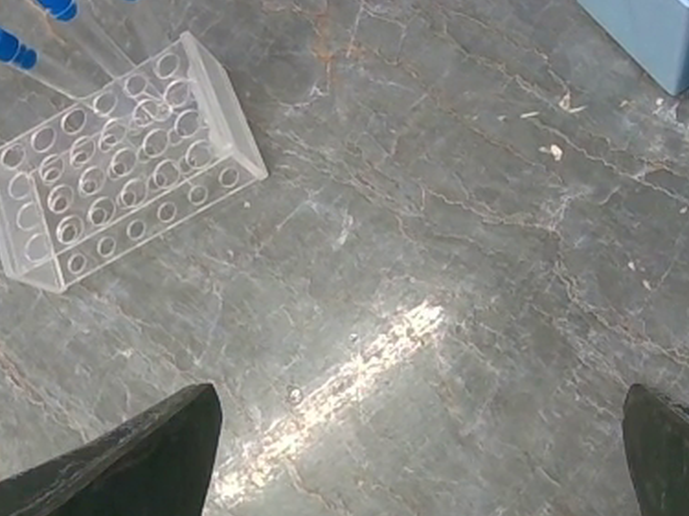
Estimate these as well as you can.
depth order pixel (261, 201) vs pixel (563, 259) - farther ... Pixel (261, 201).
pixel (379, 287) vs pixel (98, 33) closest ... Pixel (379, 287).
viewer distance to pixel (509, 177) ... 33.0 cm.
